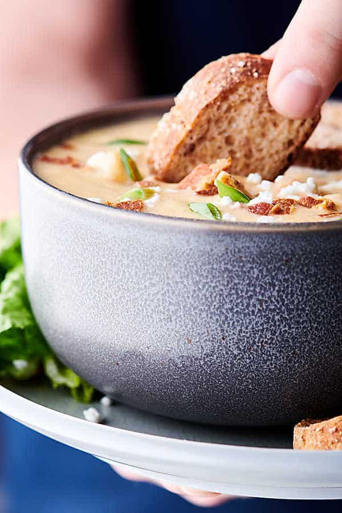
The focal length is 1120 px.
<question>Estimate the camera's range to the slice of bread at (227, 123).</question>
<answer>I'd estimate 419 mm.</answer>
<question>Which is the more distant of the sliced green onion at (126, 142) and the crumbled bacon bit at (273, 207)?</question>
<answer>The sliced green onion sits farther back.</answer>
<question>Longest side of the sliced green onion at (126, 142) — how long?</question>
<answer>17 mm.</answer>
